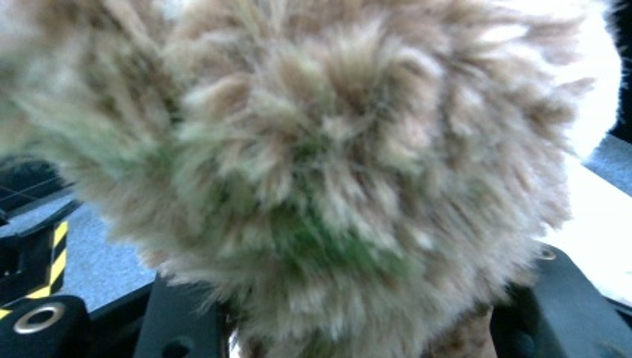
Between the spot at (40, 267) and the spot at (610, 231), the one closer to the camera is the spot at (610, 231).
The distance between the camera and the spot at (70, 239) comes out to 4.3 ft.
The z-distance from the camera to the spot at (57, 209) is 4.6 ft.
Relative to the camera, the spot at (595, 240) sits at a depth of 1.4 ft.
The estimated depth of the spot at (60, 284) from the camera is 3.9 ft.
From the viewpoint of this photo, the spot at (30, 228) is 4.4 ft away.
